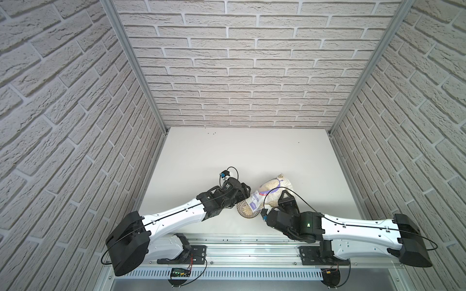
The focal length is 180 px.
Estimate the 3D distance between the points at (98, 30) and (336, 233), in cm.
108.4
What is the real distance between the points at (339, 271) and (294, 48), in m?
1.007
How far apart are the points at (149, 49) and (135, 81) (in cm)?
18.3
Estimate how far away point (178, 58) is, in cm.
88.6
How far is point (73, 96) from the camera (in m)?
0.566
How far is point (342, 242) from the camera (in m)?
0.617
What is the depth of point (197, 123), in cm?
123.0
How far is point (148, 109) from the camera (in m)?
1.065
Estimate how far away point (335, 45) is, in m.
0.838
